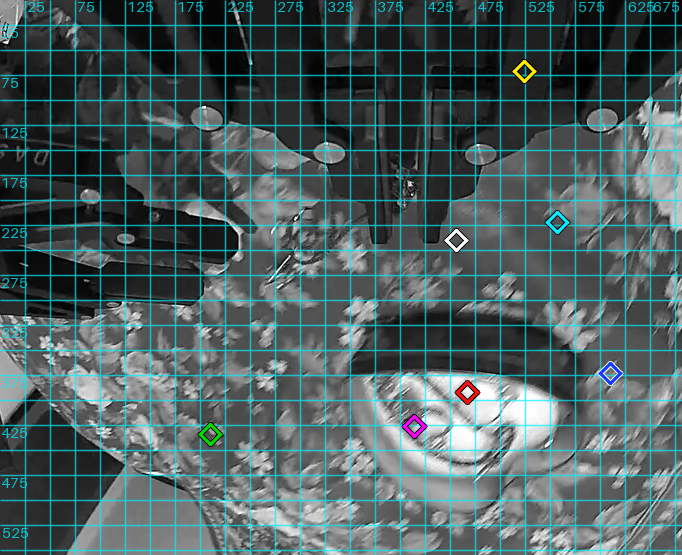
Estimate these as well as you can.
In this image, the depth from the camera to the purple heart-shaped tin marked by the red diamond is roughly 14.3 cm.
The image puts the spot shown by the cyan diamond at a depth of 11.8 cm.
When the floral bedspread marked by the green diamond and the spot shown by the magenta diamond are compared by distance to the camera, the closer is the spot shown by the magenta diamond.
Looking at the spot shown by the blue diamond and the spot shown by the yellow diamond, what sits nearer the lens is the spot shown by the yellow diamond.
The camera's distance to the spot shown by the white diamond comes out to 13.5 cm.
